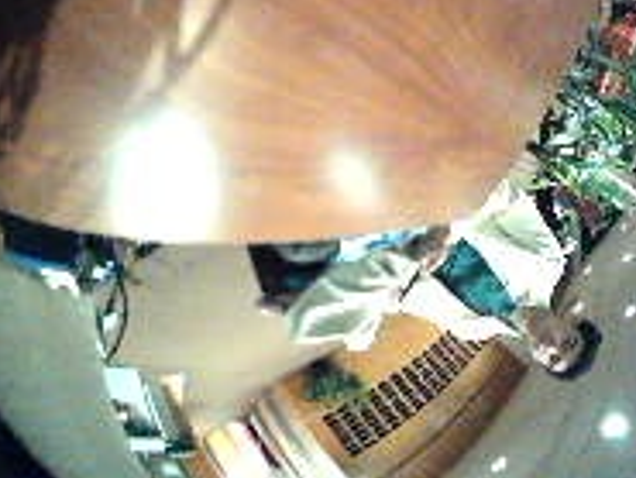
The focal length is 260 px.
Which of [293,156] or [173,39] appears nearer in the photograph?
[173,39]

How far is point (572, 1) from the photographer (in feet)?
0.327

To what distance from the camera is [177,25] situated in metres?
0.056

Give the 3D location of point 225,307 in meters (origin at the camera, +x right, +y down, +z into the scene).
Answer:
(-0.639, 0.503, 1.876)

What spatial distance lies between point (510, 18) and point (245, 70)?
0.178 meters

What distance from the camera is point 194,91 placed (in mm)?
75

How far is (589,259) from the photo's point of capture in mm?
4276

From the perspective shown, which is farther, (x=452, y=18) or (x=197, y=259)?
(x=197, y=259)

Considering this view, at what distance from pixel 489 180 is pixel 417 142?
0.676 ft

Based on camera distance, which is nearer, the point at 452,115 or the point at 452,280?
the point at 452,115

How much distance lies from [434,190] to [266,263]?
1.663 ft

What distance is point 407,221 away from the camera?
0.232 m

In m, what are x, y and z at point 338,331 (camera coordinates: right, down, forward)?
(0.038, 0.201, 0.581)

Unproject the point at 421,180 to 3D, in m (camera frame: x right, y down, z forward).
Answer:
(0.080, -0.042, 0.189)

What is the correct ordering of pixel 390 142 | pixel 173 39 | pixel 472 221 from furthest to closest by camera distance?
pixel 472 221, pixel 390 142, pixel 173 39

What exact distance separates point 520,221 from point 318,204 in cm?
79.9

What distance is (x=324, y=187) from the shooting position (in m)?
0.142

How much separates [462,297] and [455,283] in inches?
1.97

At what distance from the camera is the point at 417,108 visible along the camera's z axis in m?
0.126

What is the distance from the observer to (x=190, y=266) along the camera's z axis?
4.582 feet

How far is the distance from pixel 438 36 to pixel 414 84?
0.029m

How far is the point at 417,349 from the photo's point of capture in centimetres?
453.6

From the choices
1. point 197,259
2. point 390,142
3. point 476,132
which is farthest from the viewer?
point 197,259
